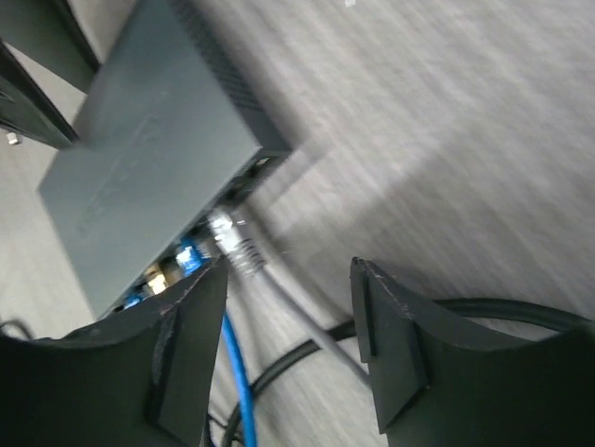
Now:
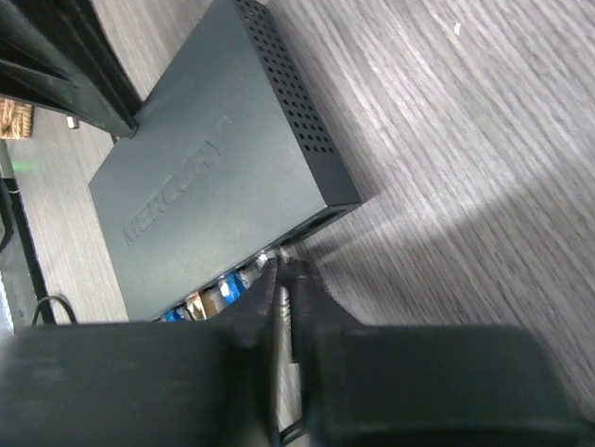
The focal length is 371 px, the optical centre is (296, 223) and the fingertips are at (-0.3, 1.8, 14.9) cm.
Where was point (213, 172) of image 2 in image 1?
[158, 144]
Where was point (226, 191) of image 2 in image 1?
[171, 158]
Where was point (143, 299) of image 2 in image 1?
[103, 286]
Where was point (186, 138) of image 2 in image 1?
[130, 120]
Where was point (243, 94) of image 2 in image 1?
[177, 69]
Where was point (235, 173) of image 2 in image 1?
[178, 140]
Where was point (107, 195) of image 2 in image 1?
[58, 192]
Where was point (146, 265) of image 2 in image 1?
[103, 251]
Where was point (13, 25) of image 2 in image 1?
out of view
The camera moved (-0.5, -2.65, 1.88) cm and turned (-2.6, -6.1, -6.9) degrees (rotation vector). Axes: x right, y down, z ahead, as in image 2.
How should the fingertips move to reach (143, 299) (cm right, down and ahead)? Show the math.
Same point in image 1: (103, 286)
Lens distortion: small
Corrected for the turn = (103, 286) rotated by (2.6, 6.1, 6.9) degrees = (147, 246)
Disparity in y = 246 - 299 = -53 px
Pixels from centre = 246 - 223 = 23 px
Depth = (focal length * move down - pixels from centre * move ahead) / disparity = (371 * (-2.65) - 23 * 1.88) / (-53) = (-983.15 - 43.24) / (-53) = -1026.39 / (-53) = 19.4 cm
Right of the camera = (x - centre x) * depth / focal length = (143 - 296) * 19.4 / 371 = -8.0 cm
Down from the camera = (y - centre y) * depth / focal length = (299 - 223) * 19.4 / 371 = 4.0 cm
Offset = (right, down, depth) - fingertips = (-8.0, 4.0, 19.4) - (-0.3, 1.8, 14.9) = (-7.7, 2.2, 4.5) cm
If I closed now, would that point be between the fingertips? no
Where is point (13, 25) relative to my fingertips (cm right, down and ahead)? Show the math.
Same point in image 1: out of view, so can't triangulate
Depth by eye ≈ 13.9 cm
Right of the camera = (x - centre x) * depth / focal length = (13 - 296) * 13.9 / 371 = -10.6 cm
Down from the camera = (y - centre y) * depth / focal length = (25 - 223) * 13.9 / 371 = -7.4 cm
Offset = (right, down, depth) - fingertips = (-10.6, -7.4, 13.9) - (-0.3, 1.8, 14.9) = (-10.3, -9.2, -1.0) cm
If I closed now, would that point be between the fingertips? no
